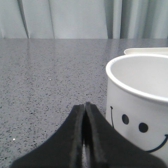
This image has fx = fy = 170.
How far does the plate seen at 161,51 lie from the point of view of this shot?
Roughly 0.449 meters
Does the camera see the point at 82,145 from a shorter distance than the white mug seen at 150,116?
Yes
Camera-wise, the point at 45,127 or the point at 98,36, which is closer?
The point at 45,127
How far does the point at 49,28 lie from the point of view of this shot?
Roughly 0.564 meters
